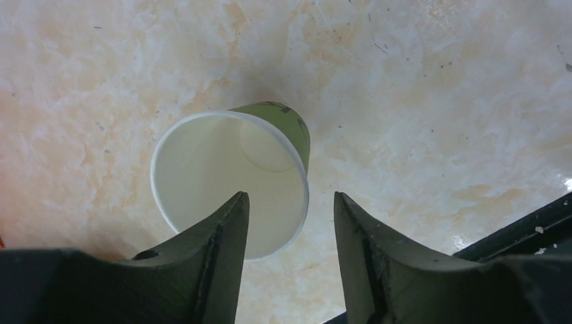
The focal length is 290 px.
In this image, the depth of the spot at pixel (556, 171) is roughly 22.1 cm.
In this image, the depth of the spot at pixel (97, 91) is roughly 27.3 cm.
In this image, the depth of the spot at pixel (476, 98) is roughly 21.4 cm.
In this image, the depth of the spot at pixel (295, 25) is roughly 22.0 cm.
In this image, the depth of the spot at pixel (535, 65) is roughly 19.9 cm.
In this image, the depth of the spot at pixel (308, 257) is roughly 29.3 cm.
